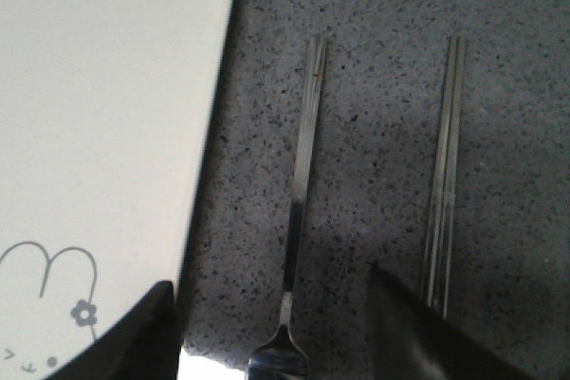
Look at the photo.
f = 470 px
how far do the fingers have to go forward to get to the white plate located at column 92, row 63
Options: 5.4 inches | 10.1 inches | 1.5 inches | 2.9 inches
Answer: 5.4 inches
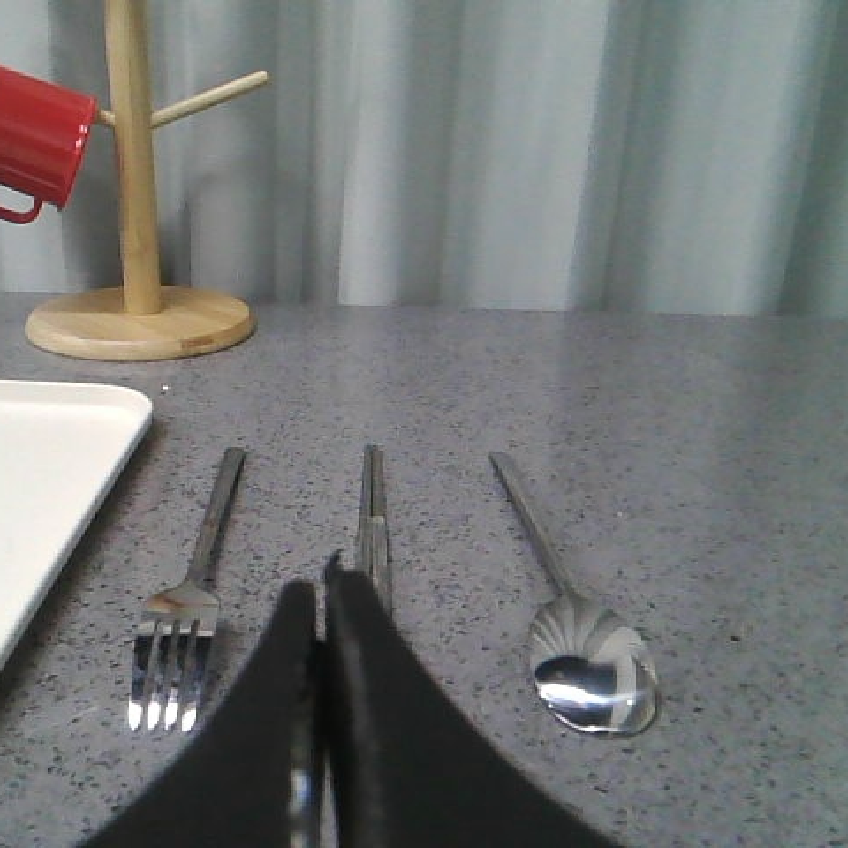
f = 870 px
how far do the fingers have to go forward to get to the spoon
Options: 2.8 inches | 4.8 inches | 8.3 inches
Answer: 4.8 inches
